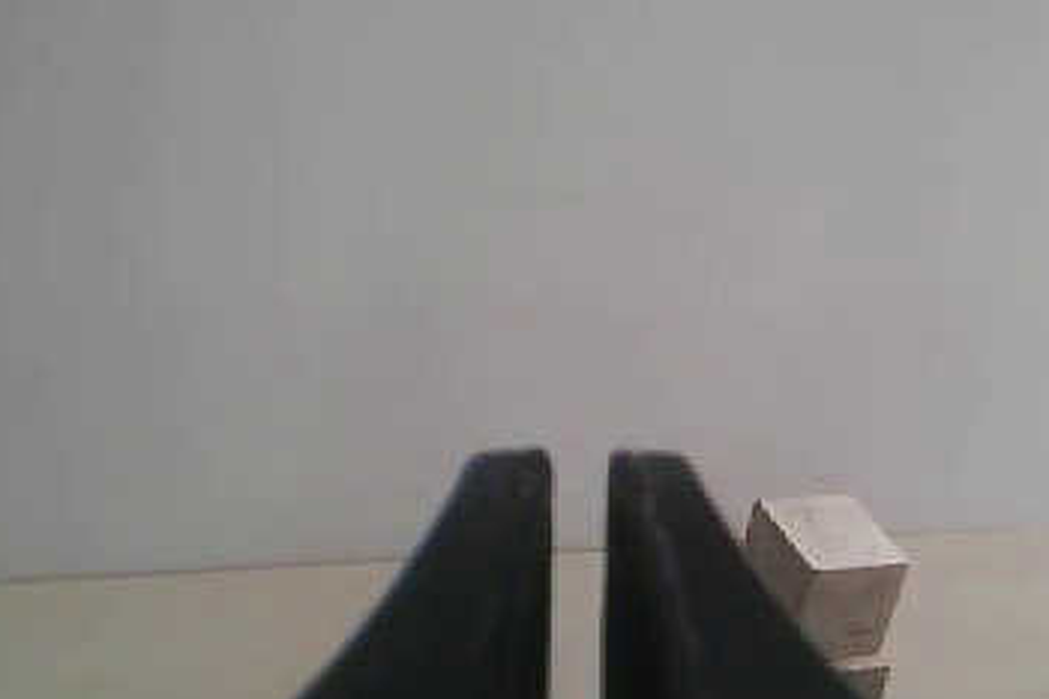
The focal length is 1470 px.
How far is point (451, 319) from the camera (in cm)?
74.6
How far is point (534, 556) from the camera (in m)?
0.096
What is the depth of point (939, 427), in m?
0.880
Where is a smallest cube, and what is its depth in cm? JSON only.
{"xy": [819, 550], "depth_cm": 50.2}
